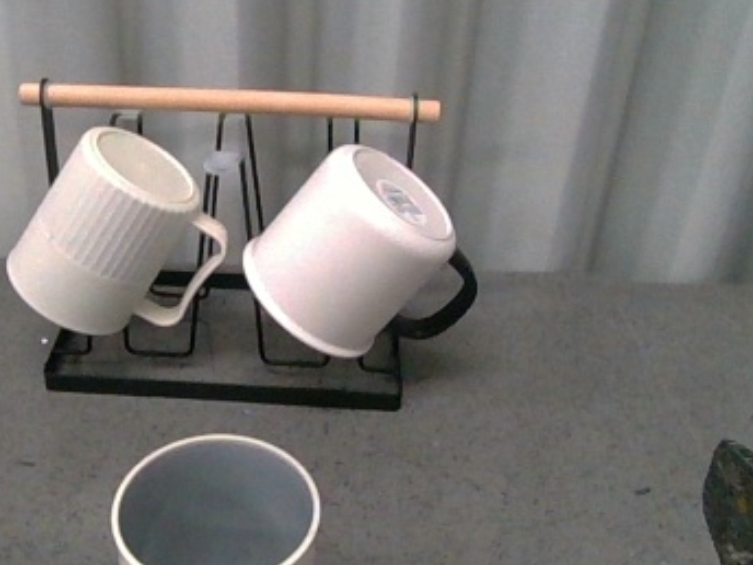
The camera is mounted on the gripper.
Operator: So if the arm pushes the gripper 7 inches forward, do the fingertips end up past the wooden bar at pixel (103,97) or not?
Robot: nope
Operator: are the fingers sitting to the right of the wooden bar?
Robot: yep
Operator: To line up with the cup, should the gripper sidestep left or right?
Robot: left
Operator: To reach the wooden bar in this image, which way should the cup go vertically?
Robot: up
